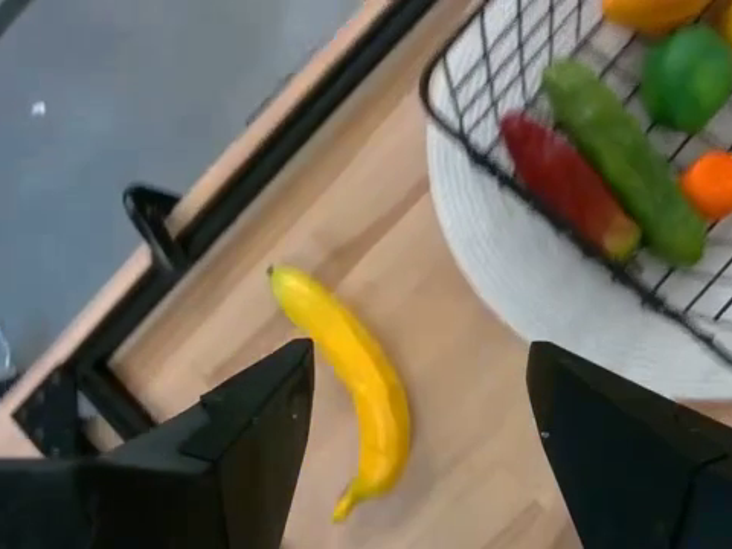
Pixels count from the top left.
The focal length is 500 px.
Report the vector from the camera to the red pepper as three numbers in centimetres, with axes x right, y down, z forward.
11.9, -6.4, 32.8
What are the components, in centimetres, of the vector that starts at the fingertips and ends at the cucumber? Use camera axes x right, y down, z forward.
14.4, -10.2, 20.8
